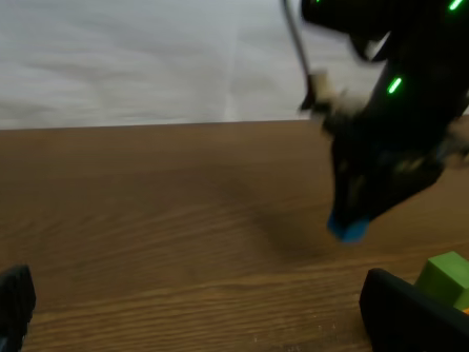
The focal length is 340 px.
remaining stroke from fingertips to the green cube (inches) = 4.0
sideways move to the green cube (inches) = right by 6.3
